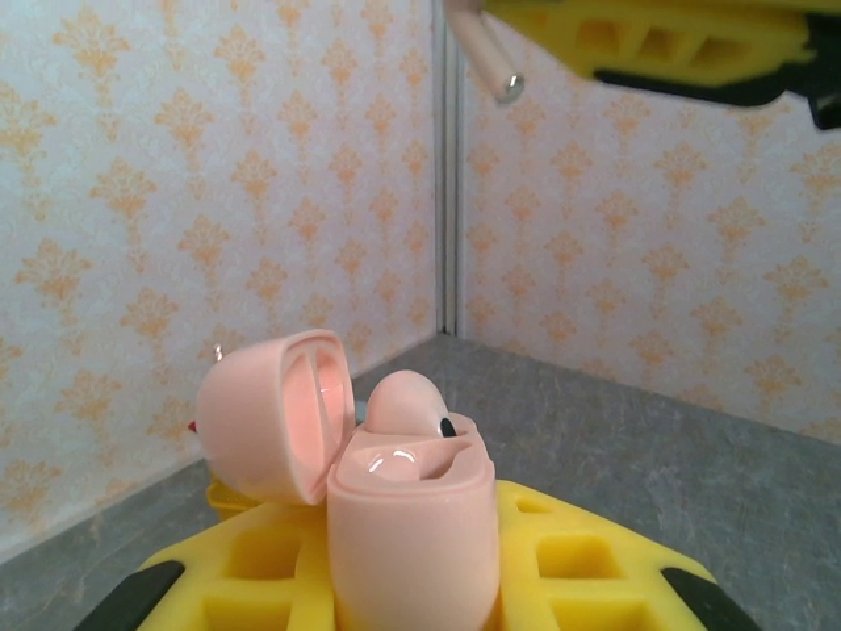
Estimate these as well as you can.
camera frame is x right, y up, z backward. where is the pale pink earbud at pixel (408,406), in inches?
(0.0, -0.5, -3.1)
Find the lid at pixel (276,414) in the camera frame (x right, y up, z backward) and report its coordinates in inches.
(-0.6, -0.4, -2.3)
